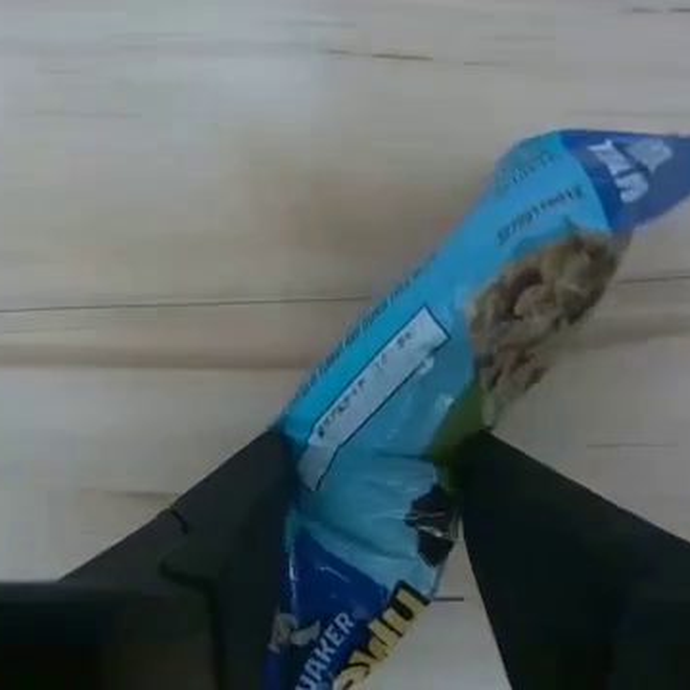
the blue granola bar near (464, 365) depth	8.3 centimetres.
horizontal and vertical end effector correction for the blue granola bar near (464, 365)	Right: 1.0 centimetres / up: 2.4 centimetres.
